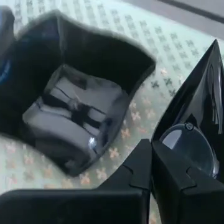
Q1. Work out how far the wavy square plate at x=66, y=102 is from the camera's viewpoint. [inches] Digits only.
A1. 5.8

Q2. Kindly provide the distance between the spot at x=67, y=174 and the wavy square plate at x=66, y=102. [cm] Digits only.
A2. 5.0

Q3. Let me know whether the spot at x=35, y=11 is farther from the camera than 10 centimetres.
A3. Yes.

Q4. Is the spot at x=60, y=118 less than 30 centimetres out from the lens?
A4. Yes.

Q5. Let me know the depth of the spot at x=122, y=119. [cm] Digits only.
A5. 14.5

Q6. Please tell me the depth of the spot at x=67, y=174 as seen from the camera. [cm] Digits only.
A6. 13.7

